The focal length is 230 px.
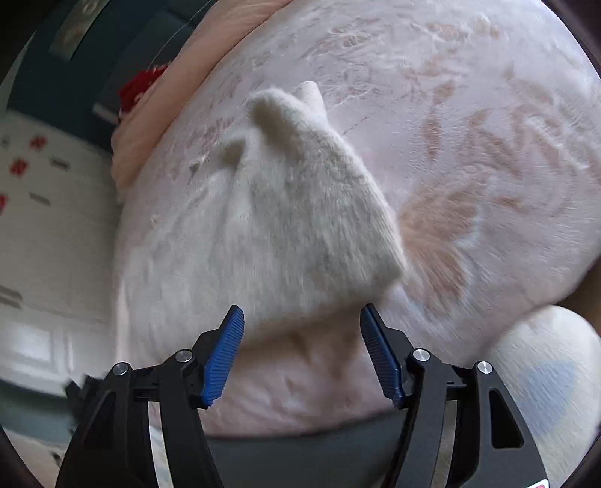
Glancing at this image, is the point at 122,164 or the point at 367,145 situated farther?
the point at 122,164

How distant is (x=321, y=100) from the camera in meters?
0.187

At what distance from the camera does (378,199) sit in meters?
0.114

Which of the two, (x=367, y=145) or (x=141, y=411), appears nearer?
(x=141, y=411)

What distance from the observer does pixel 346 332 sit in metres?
0.131

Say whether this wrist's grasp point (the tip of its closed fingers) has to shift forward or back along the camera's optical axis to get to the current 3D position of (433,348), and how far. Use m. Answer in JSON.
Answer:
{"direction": "back", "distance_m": 0.029}

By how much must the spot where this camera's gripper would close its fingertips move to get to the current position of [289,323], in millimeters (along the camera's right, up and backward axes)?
(-8, -7, -10)

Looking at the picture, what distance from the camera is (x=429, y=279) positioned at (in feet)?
0.358

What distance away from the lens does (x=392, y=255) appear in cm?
10.6

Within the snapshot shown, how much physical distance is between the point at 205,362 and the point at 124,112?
152.8cm

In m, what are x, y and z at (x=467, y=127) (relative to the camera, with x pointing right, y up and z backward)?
(0.109, 0.082, -0.106)

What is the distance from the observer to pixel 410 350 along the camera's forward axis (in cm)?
7.5

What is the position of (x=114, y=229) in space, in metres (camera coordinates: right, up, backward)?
(-1.353, 0.166, -1.283)

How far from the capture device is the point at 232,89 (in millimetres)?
356

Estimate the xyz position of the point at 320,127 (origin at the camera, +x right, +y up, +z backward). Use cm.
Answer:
(1.3, 8.6, -14.2)

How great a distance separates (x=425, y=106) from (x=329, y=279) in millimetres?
143

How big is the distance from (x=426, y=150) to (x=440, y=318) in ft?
0.334

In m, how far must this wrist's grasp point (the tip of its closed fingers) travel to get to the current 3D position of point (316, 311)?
0.009

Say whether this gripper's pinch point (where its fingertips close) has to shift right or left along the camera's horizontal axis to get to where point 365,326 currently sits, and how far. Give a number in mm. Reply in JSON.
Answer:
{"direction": "right", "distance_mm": 30}

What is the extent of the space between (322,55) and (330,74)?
0.066 m

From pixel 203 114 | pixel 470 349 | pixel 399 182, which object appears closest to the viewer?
pixel 470 349

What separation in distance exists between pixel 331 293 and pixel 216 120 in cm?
36.9

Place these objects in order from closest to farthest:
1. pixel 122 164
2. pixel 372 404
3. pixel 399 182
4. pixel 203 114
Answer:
pixel 372 404
pixel 399 182
pixel 203 114
pixel 122 164

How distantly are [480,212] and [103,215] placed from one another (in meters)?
1.941

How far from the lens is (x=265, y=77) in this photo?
0.949ft

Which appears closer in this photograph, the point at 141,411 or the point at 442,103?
the point at 141,411

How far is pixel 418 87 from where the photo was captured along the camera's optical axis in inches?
5.23
